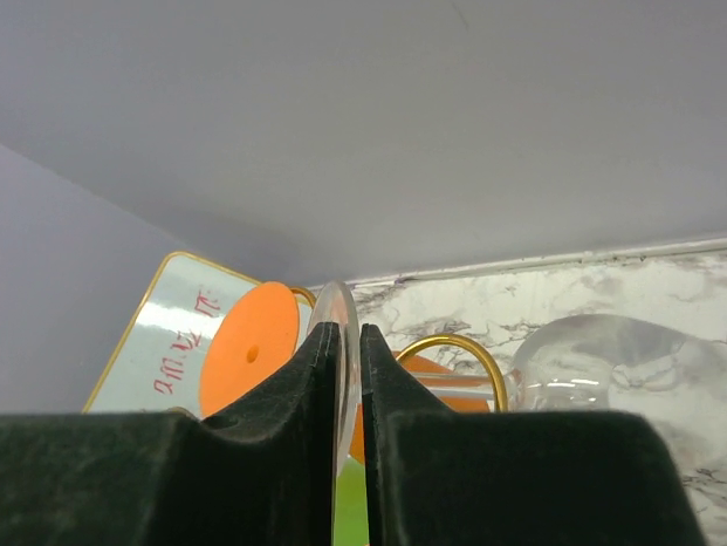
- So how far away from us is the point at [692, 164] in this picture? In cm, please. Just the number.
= 37
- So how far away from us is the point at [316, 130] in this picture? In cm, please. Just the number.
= 45
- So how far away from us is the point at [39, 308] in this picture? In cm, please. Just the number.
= 67
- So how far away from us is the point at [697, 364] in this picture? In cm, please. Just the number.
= 40
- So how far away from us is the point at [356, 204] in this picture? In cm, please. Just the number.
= 56
